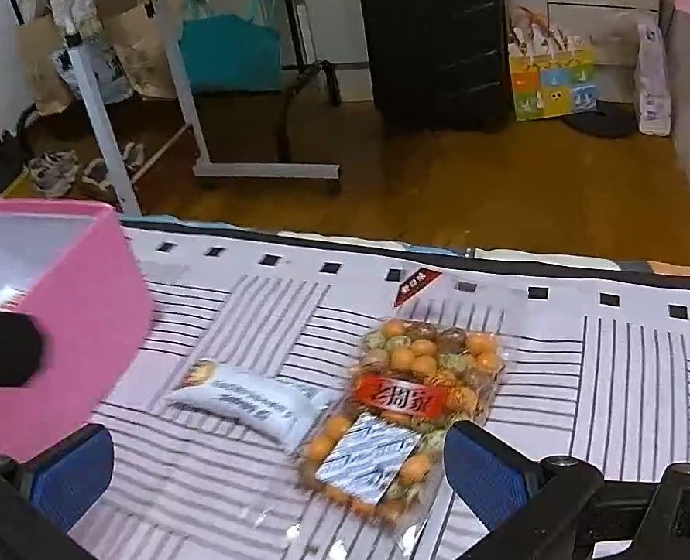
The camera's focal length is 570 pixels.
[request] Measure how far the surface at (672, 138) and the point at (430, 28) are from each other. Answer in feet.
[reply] Best guess: 2.4 ft.
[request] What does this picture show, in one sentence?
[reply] A gripper reaches over a table with a striped white cover that holds a clear bag of round multicoloured snacks, a small white packet and a pink container, with a wooden floor and household items behind.
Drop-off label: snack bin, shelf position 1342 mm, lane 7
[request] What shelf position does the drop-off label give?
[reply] The label gives a shelf position of 1342 mm.
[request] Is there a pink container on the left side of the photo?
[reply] Yes, a pink container is on the left side.
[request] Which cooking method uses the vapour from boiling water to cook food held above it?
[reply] Steaming
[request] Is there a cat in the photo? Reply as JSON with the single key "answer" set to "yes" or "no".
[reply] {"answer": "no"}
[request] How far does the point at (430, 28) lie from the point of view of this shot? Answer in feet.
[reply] Depth: 4.4 ft.
